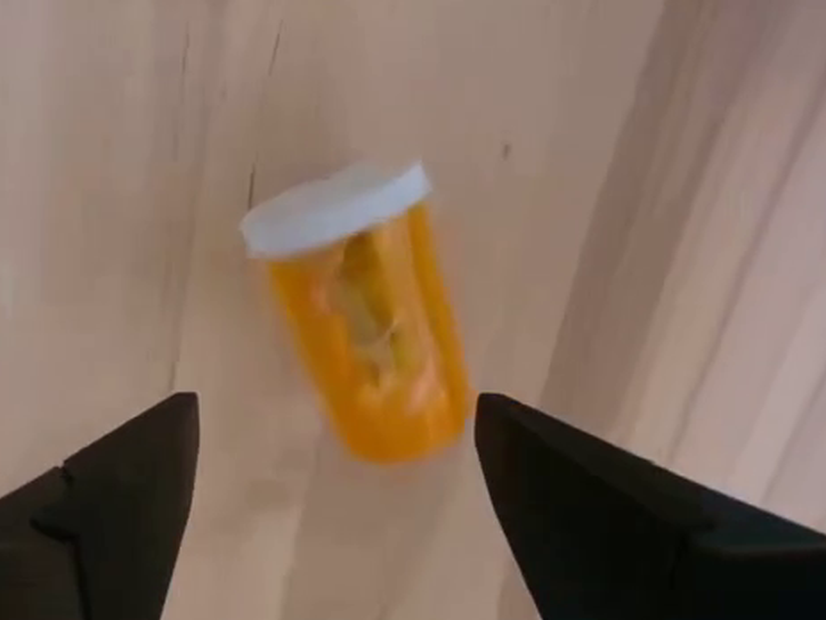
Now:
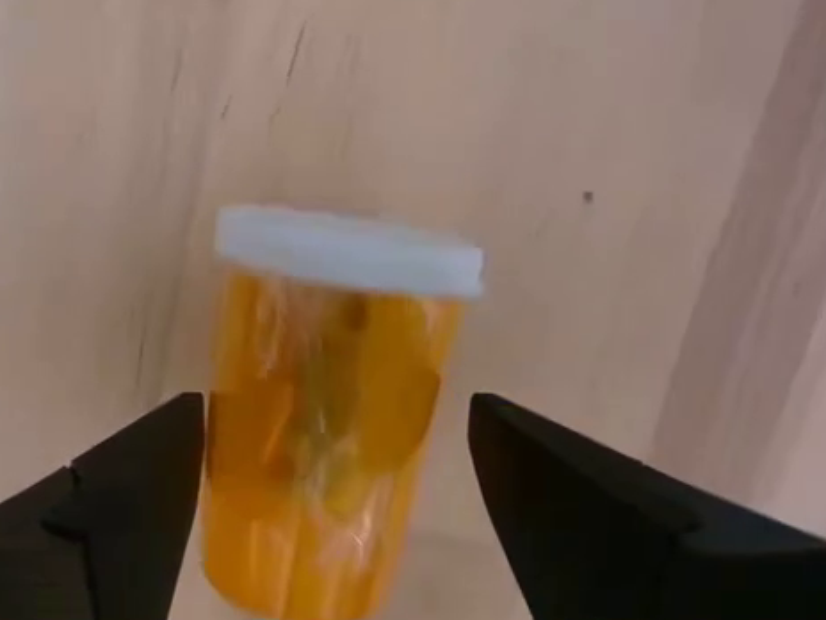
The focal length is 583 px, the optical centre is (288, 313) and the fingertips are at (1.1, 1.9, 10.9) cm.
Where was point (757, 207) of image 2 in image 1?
[636, 150]
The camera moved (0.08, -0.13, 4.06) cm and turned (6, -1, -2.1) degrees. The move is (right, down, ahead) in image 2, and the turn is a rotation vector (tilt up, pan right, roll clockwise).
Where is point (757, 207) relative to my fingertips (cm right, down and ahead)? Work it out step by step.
In image 1: (636, 150)
Lens distortion: small
Without the rotation = (636, 150) rotated by (-6, 1, 2.1) degrees = (647, 226)
Disparity in x = 647 - 757 = -110 px
Pixels from centre = 647 - 288 = 359 px
Depth = (focal length * move right - pixels from centre * move ahead) / disparity = (583 * 0.08 - 359 * 4.06) / (-110) = (46.64 - 1457.54) / (-110) = -1410.9 / (-110) = 12.8 cm
Right of the camera ≈ 10.5 cm
Down from the camera ≈ -2.4 cm
Offset = (right, down, depth) - fingertips = (10.5, -2.4, 12.8) - (1.1, 1.9, 10.9) = (9.4, -4.3, 1.9) cm
Between the fingers? no
